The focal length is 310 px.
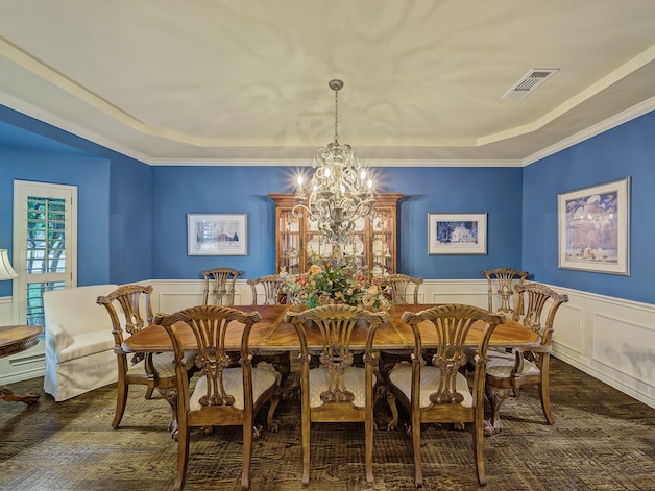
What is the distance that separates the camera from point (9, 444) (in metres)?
2.19

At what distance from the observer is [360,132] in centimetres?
365

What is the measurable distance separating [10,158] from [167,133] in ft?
5.06

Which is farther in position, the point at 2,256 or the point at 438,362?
the point at 2,256

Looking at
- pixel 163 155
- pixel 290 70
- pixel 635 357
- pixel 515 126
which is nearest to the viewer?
pixel 290 70

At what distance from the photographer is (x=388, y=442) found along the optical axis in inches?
86.7

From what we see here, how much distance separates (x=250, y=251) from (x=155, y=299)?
1.53 metres

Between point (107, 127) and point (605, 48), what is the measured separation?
14.5 feet

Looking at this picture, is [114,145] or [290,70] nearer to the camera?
[290,70]

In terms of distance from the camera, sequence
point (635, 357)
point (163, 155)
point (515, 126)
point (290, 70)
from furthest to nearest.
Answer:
point (163, 155)
point (515, 126)
point (635, 357)
point (290, 70)

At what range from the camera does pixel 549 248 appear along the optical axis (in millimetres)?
3961

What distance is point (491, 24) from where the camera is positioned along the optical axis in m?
1.88

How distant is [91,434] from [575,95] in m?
4.92

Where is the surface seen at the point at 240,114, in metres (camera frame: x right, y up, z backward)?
(-0.90, 1.35, -3.14)

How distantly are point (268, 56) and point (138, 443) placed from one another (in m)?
2.95

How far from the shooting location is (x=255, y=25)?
189cm

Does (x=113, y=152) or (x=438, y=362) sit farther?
(x=113, y=152)

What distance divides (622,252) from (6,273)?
563 cm

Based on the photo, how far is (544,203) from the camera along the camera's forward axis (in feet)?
13.2

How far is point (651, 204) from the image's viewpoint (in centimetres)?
272

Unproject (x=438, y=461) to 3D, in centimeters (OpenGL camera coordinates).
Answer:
(74, -143, -202)

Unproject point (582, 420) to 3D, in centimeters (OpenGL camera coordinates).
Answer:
(205, -141, -245)

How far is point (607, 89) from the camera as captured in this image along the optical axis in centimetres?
249
